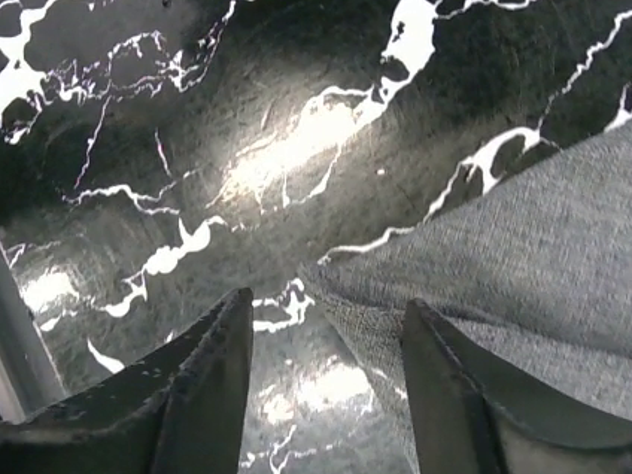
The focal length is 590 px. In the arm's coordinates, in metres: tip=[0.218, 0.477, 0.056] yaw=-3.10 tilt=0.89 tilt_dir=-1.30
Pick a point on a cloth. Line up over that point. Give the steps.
Cloth: at (628, 272)
Where the gripper would land: (337, 302)
Error right in the image ≈ 0.078 m
Error up in the image ≈ 0.009 m
Image right, in the arm's axes = (cos(yaw), sin(yaw)) = (cos(-3.10), sin(-3.10)) = (-0.999, -0.042)
Image up, in the arm's axes = (-sin(yaw), cos(yaw)) = (0.042, -0.999)
Move = error right × image right + error up × image up = 0.078 × (-0.999, -0.042) + 0.009 × (0.042, -0.999) = (-0.078, -0.012) m
Target = tip + move = (0.218, 0.477) + (-0.078, -0.012) = (0.140, 0.465) m
Distance to move = √((-0.078)² + (-0.012)²) = 0.079 m
Already lined up (within 0.02 m)? 0.079 ≥ 0.02, so no
